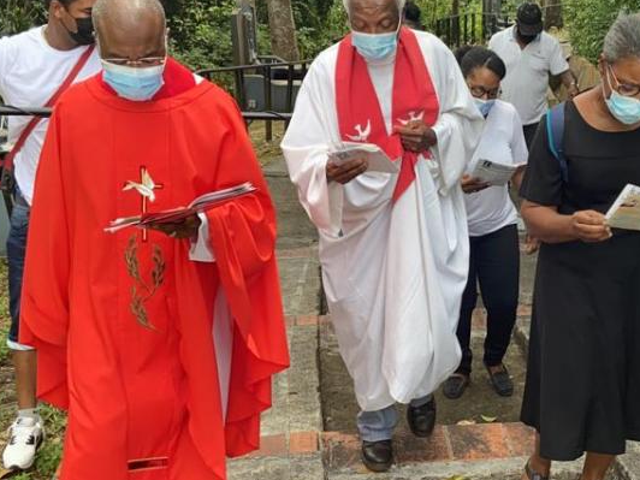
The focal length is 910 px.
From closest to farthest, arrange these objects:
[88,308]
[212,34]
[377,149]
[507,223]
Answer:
[88,308]
[377,149]
[507,223]
[212,34]

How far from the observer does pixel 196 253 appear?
8.87 feet

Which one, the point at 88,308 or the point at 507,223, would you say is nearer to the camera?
the point at 88,308

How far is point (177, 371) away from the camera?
275 cm

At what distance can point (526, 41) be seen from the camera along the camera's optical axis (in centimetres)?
653

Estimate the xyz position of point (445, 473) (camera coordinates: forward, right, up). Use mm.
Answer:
(3746, 527, -975)

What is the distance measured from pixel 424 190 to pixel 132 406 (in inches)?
59.8

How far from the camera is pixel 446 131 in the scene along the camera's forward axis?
12.0 feet

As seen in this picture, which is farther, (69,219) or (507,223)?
(507,223)

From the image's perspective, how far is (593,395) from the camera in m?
2.94

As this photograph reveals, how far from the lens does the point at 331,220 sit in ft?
11.6

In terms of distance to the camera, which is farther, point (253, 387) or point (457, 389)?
point (457, 389)

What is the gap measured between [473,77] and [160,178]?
2.10 meters

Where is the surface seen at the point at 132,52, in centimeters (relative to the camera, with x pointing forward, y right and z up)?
(259, -50, 51)

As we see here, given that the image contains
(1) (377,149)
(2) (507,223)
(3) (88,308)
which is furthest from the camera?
(2) (507,223)

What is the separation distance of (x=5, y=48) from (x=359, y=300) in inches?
66.2

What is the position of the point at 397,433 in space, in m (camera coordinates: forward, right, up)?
(4.13, 0.36, -0.89)

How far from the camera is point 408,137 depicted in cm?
352

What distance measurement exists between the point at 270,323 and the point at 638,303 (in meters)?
1.21

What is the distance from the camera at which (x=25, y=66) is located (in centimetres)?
370

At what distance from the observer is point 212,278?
112 inches

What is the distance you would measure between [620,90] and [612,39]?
159 millimetres

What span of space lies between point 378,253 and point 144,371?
127cm
